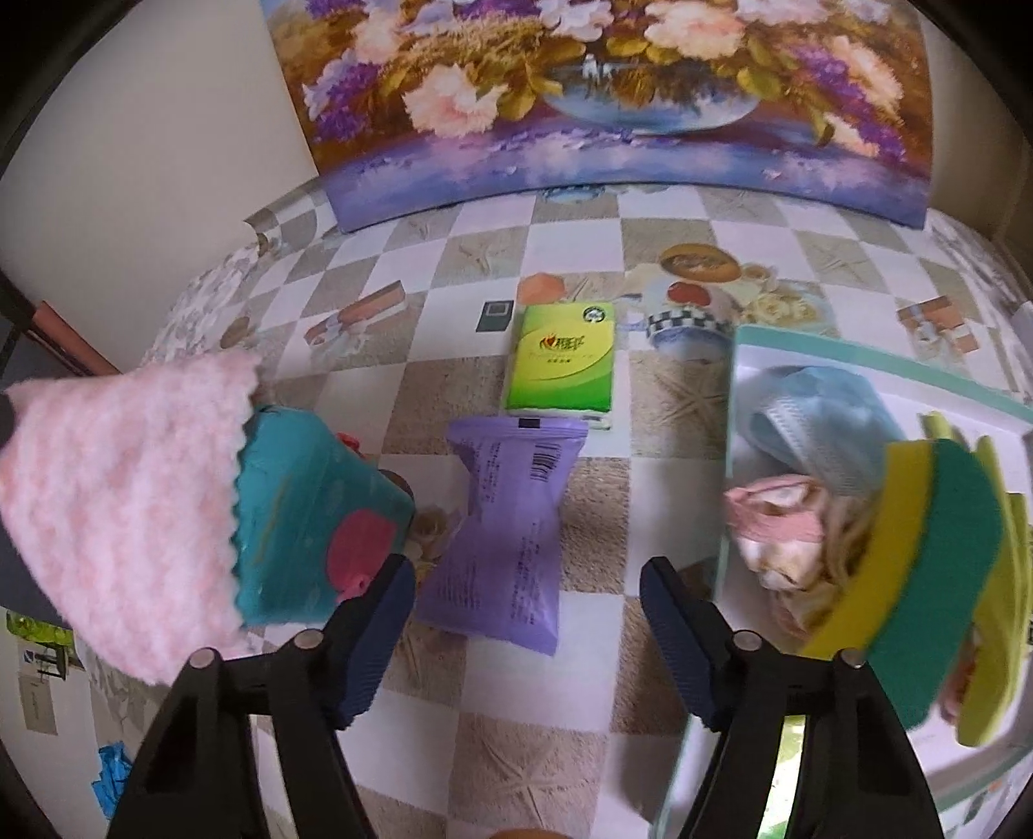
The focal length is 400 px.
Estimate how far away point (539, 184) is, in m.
0.278
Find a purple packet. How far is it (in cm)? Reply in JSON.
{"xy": [509, 528], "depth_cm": 15.1}
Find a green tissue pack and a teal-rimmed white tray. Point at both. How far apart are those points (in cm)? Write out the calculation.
Green tissue pack: pixel (562, 366), depth ≈ 17.7 cm
Teal-rimmed white tray: pixel (840, 360), depth ≈ 14.8 cm
Difference in the image plane ≈ 14.2 cm
Depth difference = 17.7 − 14.8 = 2.9 cm
Straight-line distance = √(difference in the image plane² + depth difference²) = √(14.2² + 2.9²) = 14.5 cm
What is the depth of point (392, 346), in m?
0.245
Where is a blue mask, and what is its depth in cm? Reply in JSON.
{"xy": [812, 419], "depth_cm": 12.8}
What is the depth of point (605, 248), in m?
0.235
